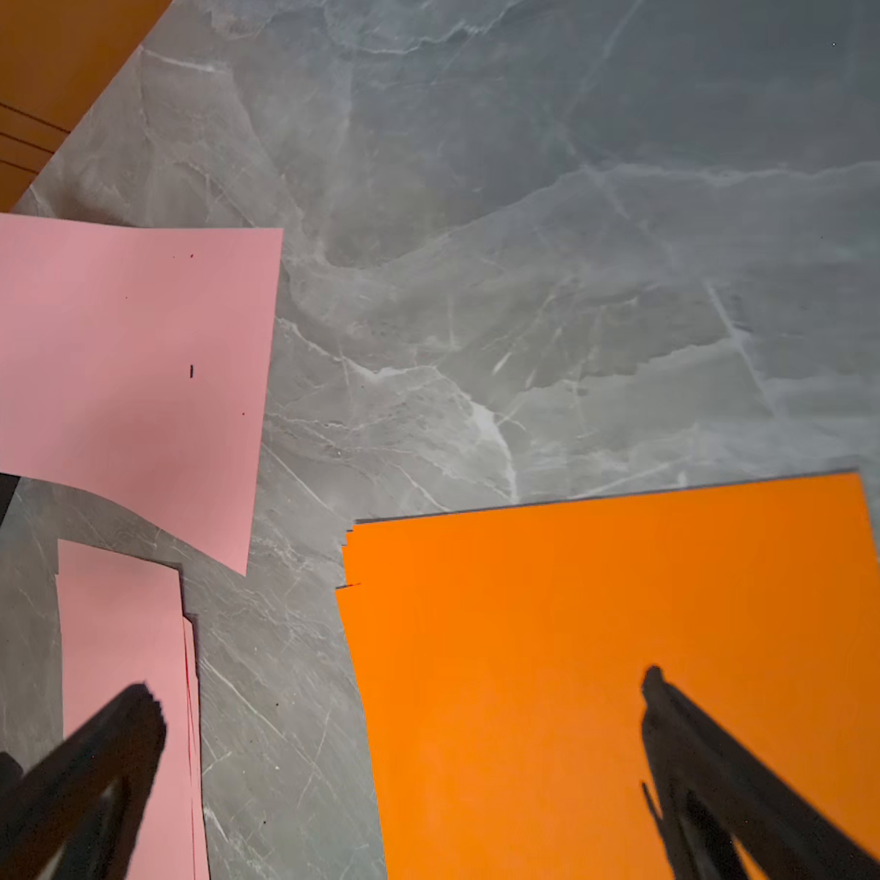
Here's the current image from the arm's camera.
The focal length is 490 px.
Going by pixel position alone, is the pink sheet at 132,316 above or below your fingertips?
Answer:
above
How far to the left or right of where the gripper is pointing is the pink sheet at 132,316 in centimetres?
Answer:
21.8 centimeters left
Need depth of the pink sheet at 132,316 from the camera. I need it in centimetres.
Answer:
approximately 39.8 centimeters
